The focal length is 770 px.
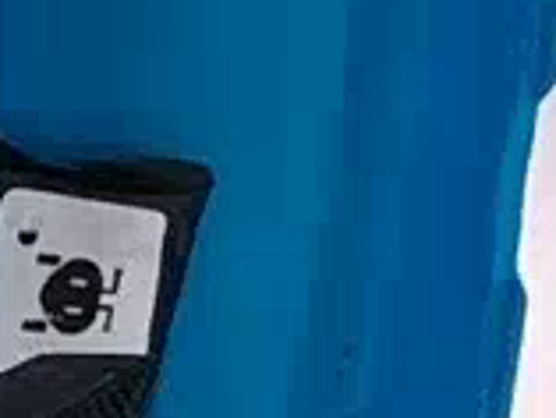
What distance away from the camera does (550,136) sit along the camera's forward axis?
401 mm

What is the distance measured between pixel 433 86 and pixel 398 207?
5.8 cm

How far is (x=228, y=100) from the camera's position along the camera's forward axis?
0.331 m

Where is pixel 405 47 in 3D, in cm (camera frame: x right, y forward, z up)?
(5.9, 35.1, 7.5)

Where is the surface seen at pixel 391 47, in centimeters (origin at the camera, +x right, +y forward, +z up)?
(5.3, 35.1, 7.5)

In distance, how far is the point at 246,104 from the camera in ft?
1.098

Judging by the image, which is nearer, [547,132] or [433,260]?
[433,260]

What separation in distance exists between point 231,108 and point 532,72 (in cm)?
12.8

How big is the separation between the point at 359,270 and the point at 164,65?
12.6 cm

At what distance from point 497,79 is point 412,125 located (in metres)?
0.051

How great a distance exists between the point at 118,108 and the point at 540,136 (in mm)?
218

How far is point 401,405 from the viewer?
338mm

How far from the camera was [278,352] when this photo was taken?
0.351 m

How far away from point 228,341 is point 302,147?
3.50 inches

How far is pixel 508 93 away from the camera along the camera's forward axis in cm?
31.0

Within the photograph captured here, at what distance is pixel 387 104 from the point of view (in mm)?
354

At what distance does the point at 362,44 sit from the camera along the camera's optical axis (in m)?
0.350

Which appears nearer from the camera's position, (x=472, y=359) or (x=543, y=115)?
(x=472, y=359)

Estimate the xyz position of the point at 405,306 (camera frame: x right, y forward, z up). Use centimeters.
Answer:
(5.8, 34.7, -4.4)

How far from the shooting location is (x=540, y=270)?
0.404m
